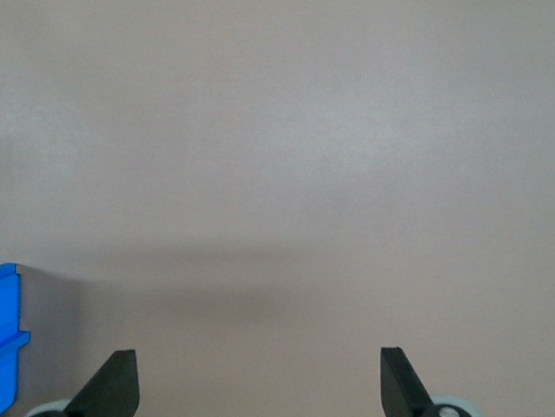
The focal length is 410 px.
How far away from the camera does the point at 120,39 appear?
67.2 cm

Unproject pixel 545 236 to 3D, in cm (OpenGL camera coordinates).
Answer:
(43.9, -4.5, -66.0)

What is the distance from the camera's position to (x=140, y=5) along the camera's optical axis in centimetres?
66.6

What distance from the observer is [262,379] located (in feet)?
2.300

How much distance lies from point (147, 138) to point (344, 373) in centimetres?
51.2

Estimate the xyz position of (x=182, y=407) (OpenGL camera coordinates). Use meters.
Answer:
(-0.163, -0.343, -0.712)

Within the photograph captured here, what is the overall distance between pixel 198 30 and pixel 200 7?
3.6 centimetres

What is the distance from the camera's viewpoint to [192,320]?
70.0 centimetres

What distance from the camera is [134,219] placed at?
0.693 meters

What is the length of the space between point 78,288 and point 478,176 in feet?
2.273

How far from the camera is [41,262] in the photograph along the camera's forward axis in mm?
706

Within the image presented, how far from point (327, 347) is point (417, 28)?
0.540 meters

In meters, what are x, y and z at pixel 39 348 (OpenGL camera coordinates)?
(-0.409, -0.241, -0.716)

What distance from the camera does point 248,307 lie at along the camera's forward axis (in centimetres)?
69.4

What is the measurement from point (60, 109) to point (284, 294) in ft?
1.587

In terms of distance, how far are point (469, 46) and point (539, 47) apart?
11.2 centimetres

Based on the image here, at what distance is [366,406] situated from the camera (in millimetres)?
695

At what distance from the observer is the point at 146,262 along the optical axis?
69.7 cm
